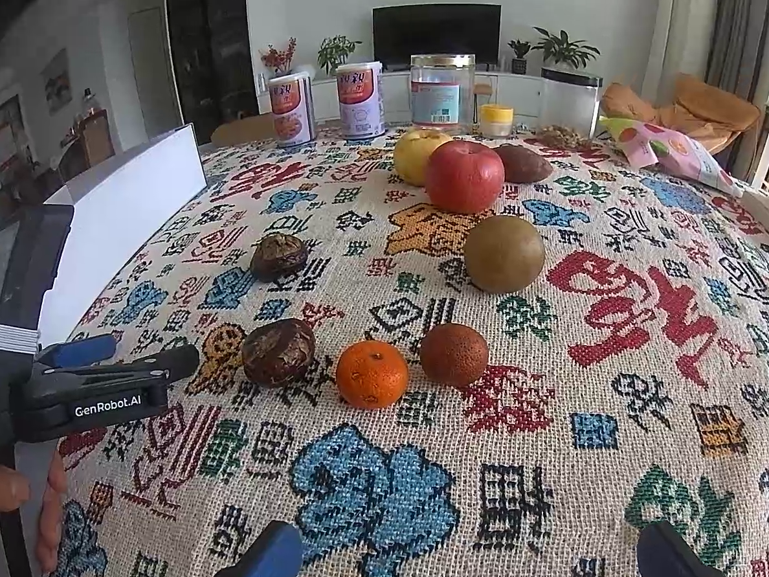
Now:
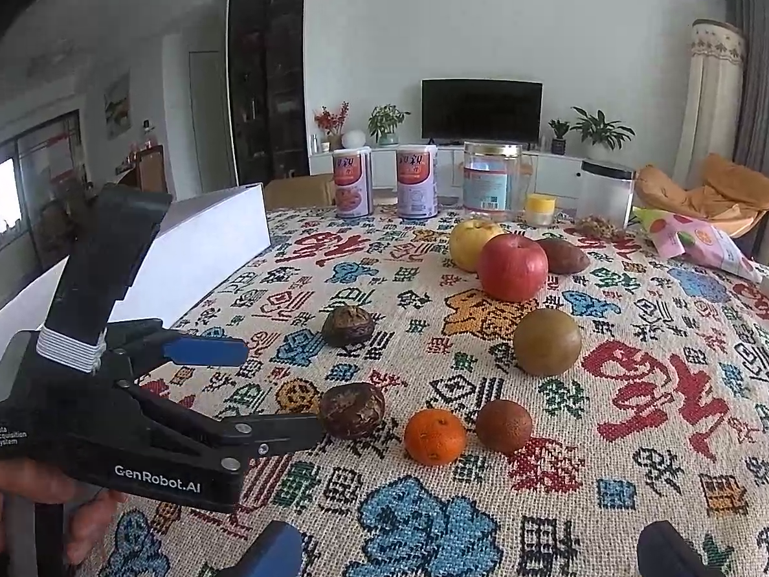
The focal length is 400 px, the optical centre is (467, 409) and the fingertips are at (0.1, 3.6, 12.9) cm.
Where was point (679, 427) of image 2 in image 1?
[664, 349]
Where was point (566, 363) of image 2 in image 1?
[527, 277]
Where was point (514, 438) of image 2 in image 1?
[467, 369]
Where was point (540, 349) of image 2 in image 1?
[495, 261]
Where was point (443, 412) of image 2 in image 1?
[379, 345]
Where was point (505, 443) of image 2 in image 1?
[456, 376]
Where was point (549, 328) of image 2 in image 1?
[504, 237]
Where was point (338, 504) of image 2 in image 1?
[267, 467]
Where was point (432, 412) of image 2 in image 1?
[366, 345]
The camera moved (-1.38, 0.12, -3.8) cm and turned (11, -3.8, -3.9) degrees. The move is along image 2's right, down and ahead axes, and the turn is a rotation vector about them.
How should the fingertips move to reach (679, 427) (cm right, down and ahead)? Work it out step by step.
In image 1: (664, 349)
Lens distortion: too large to triangulate
Depth ~ 24.8 cm
Right of the camera ~ 14.7 cm
Down from the camera ~ 1.3 cm
From the fingertips = (right, down, depth) - fingertips = (14.7, 1.3, 24.8) - (0.1, 3.6, 12.9) = (14.6, -2.3, 11.9) cm
Would the fingertips close on that exact spot? no
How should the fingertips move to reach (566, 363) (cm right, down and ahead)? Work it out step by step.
In image 1: (527, 277)
Lens distortion: small
With the camera's turn undone = (527, 277) rotated by (-11, 3.8, 3.9) degrees = (557, 362)
Shift in x = 557 - 566 = -9 px, too small to triangulate
Depth ~ 26.8 cm
Right of the camera ~ 6.8 cm
Down from the camera ~ -3.2 cm
From the fingertips = (right, down, depth) - fingertips = (6.8, -3.2, 26.8) - (0.1, 3.6, 12.9) = (6.7, -6.8, 13.9) cm
Would the fingertips close on that exact spot? no
